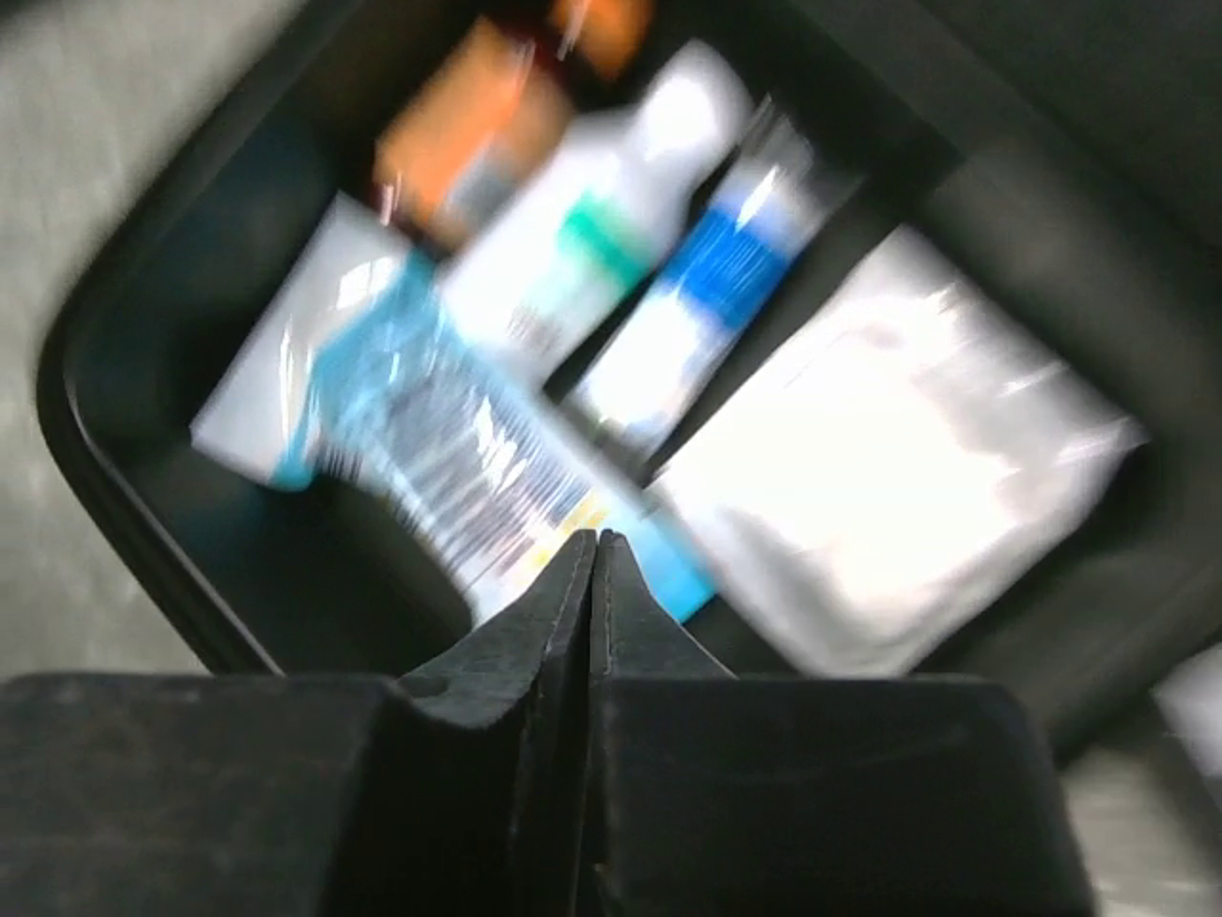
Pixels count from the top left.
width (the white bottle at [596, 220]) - 4.4 centimetres.
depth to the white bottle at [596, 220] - 20.9 centimetres.
